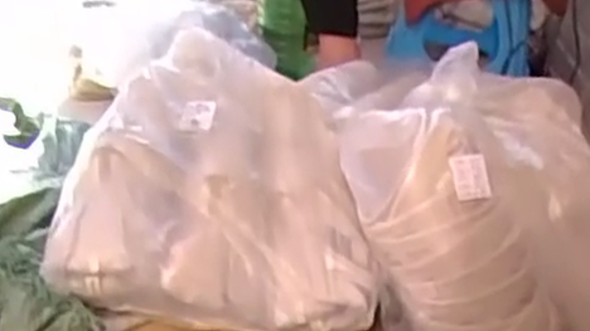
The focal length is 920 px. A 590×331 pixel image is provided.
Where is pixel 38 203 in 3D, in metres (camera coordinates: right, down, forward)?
(-0.377, 0.055, 1.333)

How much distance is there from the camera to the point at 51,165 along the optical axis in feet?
5.197

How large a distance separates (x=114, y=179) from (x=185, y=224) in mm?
113

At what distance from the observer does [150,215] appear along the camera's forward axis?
44.82 inches

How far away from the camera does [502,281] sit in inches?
40.84

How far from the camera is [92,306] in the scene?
3.722 feet

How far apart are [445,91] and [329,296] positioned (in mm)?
322

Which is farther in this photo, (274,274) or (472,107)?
(472,107)

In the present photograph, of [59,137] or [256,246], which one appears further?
[59,137]

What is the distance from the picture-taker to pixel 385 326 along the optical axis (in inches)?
43.09

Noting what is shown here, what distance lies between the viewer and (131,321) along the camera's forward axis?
1160 mm

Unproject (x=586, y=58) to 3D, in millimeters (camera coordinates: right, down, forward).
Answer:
(602, -221, 1959)

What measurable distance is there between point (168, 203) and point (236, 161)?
0.111 metres

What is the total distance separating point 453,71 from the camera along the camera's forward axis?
47.55 inches

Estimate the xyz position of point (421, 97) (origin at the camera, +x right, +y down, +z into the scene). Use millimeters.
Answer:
(163, -87, 1204)

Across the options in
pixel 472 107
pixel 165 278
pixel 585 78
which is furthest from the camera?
pixel 585 78

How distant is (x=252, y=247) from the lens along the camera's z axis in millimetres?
1166

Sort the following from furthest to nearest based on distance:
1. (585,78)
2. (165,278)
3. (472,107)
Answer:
(585,78)
(472,107)
(165,278)

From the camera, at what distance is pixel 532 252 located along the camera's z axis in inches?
42.49

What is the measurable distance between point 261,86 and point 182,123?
0.121 m

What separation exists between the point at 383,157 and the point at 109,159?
356mm

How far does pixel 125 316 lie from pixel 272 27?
1168mm

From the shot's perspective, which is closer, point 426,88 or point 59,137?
point 426,88
